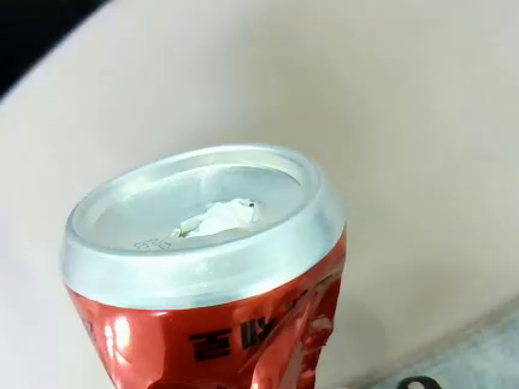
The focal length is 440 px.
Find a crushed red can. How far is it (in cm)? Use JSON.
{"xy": [205, 257], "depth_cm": 7.7}
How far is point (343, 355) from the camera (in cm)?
25.8
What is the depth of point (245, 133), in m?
0.201
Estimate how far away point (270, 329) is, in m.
0.083
